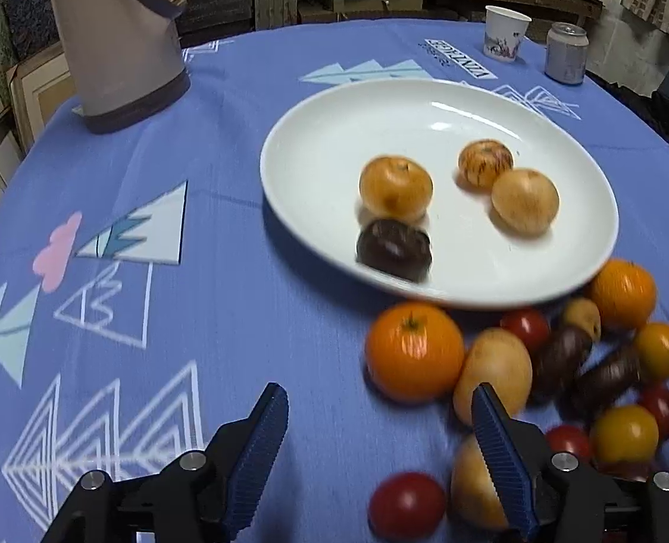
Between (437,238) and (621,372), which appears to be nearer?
(621,372)

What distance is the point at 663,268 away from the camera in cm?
20.4

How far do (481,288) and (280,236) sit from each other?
0.426 feet

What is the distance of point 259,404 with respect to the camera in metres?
0.103

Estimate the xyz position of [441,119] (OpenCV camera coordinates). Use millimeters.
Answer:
(95, -142, 308)

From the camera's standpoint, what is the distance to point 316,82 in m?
0.392

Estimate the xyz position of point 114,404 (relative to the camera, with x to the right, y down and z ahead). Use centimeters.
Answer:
(-12.8, 7.2, 17.1)

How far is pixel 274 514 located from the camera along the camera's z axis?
13.6 cm

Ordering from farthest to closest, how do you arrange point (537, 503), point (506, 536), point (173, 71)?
point (173, 71) > point (506, 536) > point (537, 503)

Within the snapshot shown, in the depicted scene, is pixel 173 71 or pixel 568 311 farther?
pixel 173 71

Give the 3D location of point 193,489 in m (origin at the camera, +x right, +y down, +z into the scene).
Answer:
(-0.033, 0.047, 0.066)

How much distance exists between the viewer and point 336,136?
0.287 meters

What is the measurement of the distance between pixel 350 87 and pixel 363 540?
13.04 inches

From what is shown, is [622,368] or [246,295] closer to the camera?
[622,368]

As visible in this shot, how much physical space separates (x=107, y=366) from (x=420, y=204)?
0.211m

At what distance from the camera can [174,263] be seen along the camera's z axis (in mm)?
231

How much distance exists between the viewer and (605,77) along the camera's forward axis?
1.199 m

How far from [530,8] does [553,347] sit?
1618mm

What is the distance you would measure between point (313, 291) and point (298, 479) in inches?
4.09

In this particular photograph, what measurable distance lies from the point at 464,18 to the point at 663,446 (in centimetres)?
155.4

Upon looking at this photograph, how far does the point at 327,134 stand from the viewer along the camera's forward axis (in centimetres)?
28.5

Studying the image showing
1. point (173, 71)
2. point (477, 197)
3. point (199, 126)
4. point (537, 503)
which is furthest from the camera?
point (173, 71)

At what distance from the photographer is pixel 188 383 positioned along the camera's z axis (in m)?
0.179
